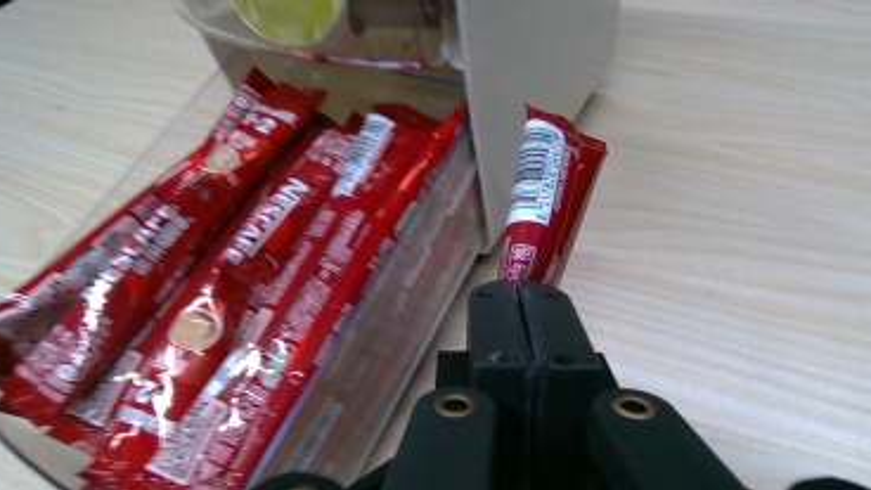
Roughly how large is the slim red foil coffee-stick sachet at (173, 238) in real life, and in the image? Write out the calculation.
True span ~ 14.7 cm
Edges: (20, 415), (303, 90)
Span in pixels = sqrt((303 - 20)**2 + (415 - 90)**2) = 431 px
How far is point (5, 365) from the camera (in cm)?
16.8
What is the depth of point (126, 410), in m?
0.15
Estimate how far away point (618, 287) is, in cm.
22.2
